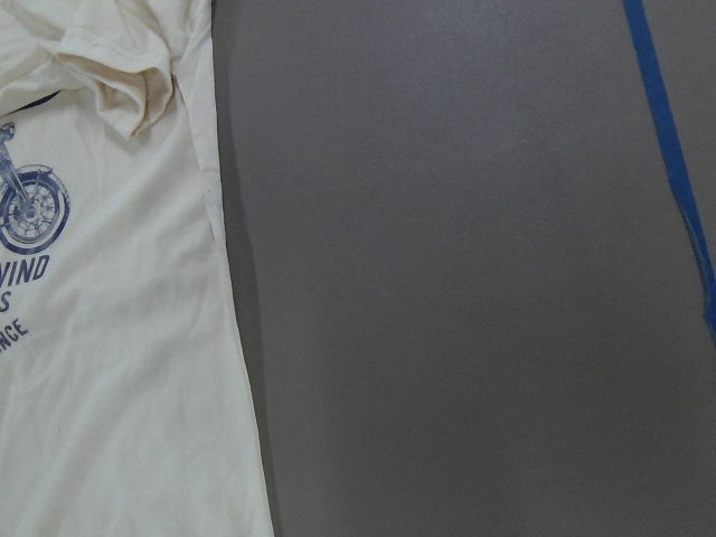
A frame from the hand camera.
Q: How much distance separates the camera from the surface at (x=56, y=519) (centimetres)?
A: 38.0 centimetres
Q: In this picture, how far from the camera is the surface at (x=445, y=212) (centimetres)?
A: 37.1 centimetres
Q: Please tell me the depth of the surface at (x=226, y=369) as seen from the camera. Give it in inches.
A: 14.8 inches
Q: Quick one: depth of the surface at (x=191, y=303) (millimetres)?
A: 391 millimetres
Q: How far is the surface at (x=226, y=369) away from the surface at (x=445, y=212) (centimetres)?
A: 19.6 centimetres
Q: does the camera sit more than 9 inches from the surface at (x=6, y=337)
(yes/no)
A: yes
